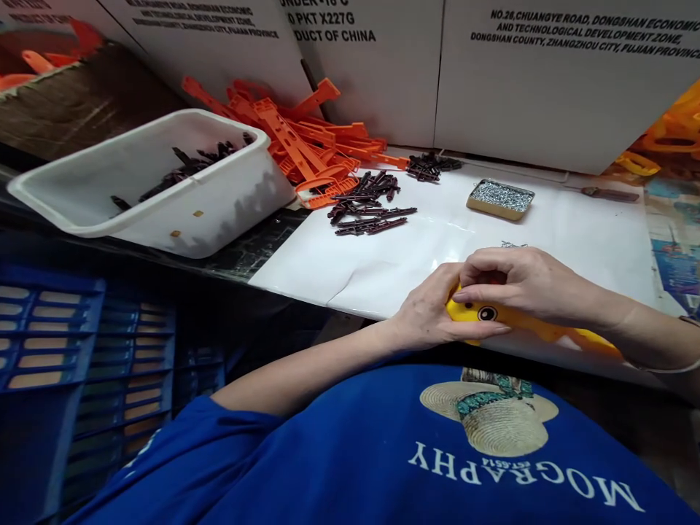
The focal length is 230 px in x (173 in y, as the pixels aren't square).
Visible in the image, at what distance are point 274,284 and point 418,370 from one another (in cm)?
23.9

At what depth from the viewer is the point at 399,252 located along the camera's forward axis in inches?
12.81

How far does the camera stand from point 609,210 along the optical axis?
26.9 centimetres

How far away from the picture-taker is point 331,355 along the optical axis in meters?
0.26

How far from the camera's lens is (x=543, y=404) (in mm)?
166

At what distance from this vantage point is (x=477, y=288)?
182 millimetres

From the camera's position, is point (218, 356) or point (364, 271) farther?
point (218, 356)

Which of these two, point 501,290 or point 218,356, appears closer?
point 501,290

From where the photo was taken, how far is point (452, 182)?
368mm

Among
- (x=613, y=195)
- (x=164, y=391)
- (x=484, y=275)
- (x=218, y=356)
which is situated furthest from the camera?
(x=218, y=356)

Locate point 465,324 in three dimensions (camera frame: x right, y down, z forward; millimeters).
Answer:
(108, 78, 196)

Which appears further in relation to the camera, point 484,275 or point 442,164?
point 442,164

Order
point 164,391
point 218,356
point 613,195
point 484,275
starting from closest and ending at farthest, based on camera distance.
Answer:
point 484,275, point 613,195, point 164,391, point 218,356

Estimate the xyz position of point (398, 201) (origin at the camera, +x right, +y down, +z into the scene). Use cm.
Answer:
(8.1, -13.4, 37.3)

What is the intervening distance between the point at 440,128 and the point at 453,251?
30.2 cm

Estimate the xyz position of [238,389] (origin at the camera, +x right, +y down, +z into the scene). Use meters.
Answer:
(-0.108, 0.174, 0.281)

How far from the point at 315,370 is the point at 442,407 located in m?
0.13

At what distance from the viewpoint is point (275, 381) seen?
267 millimetres

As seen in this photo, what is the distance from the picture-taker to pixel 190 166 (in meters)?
0.42

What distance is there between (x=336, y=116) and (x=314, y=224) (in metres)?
0.28

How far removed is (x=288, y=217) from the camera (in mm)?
414

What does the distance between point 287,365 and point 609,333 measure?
30.0cm

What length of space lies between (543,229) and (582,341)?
210mm
